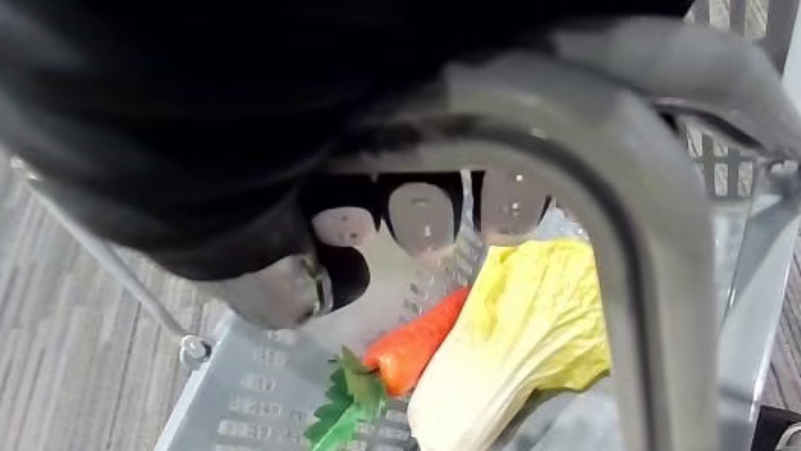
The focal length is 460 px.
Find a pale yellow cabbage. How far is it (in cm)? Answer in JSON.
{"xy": [555, 339], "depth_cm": 29.9}
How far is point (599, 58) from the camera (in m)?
0.056
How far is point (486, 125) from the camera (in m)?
0.060
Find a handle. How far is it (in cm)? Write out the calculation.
Position in the image: (701, 72)
Endpoints: (687, 113), (724, 32)
Size in pixels = √((724 - 687)² + (113 - 32)²) = 89 px
True size ≈ 1.1 cm
Depth = focal length × true size / size in pixels = 460 × 1.1 / 89 = 5.7 cm
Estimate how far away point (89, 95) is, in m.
0.048
